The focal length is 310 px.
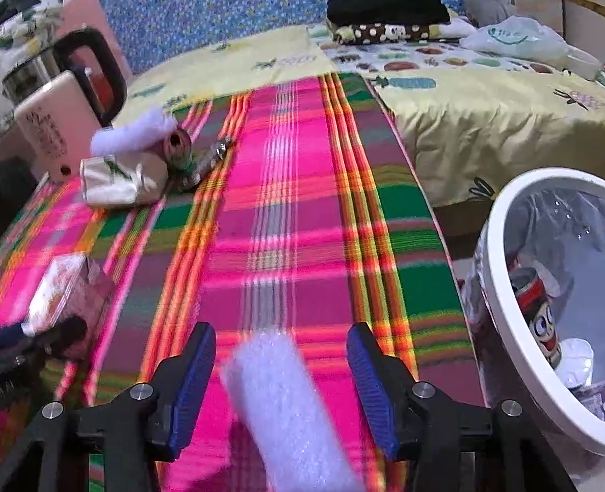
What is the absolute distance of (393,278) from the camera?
0.175 metres

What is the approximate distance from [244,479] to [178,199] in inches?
9.28

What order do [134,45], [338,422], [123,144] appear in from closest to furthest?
[338,422]
[123,144]
[134,45]

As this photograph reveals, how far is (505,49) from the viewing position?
65.1cm

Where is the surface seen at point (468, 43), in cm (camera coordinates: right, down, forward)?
(53.3, -63.2, 73.1)

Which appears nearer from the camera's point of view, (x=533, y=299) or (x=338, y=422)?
(x=338, y=422)

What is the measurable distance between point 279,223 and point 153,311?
10.7 cm

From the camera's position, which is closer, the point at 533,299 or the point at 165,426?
the point at 165,426

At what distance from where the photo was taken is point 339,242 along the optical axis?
0.660 feet

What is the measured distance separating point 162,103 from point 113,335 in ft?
2.584

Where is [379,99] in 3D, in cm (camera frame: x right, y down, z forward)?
(9.6, -17.7, 34.3)

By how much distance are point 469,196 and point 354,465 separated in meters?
0.589

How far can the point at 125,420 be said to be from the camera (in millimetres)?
58

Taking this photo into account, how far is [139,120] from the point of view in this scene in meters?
0.232

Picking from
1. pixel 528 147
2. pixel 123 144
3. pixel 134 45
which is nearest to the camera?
pixel 123 144

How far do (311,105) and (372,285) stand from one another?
260 millimetres

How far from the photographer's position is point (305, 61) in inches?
30.53

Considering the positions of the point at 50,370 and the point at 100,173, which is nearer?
the point at 50,370

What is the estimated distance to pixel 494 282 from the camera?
0.153 metres

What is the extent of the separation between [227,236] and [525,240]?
26.2 centimetres

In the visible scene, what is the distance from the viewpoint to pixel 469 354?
0.136 meters

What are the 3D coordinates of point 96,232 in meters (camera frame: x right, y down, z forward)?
(-0.205, -0.014, 0.266)

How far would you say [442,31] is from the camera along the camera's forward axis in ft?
2.554
